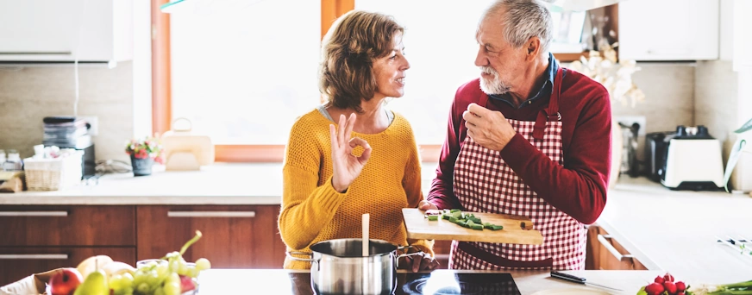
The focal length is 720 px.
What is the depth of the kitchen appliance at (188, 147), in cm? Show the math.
Edges: (186, 117), (186, 171)
Actual span ≈ 24.8 cm
Span in pixels = 171 - 117 = 54 px
Distance = focal length * actual span / span in pixels = 720 * 24.8 / 54 = 330.7 cm
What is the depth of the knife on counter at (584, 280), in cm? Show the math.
Edges: (550, 272), (622, 289)
Actual span ≈ 16.5 cm
Span in pixels = sqrt((622 - 550)^2 + (289 - 272)^2) = 74 px
Distance = focal length * actual span / span in pixels = 720 * 16.5 / 74 = 160.5 cm
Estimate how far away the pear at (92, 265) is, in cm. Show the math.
Edges: (77, 271), (111, 258)
Actual span ≈ 6.4 cm
Span in pixels = sqrt((111 - 77)^2 + (271 - 258)^2) = 36 px
Distance = focal length * actual span / span in pixels = 720 * 6.4 / 36 = 128.0 cm
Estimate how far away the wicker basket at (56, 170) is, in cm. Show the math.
Edges: (24, 174), (81, 167)
Actual span ≈ 22.7 cm
Span in pixels = sqrt((81 - 24)^2 + (174 - 167)^2) = 57 px
Distance = focal length * actual span / span in pixels = 720 * 22.7 / 57 = 286.7 cm
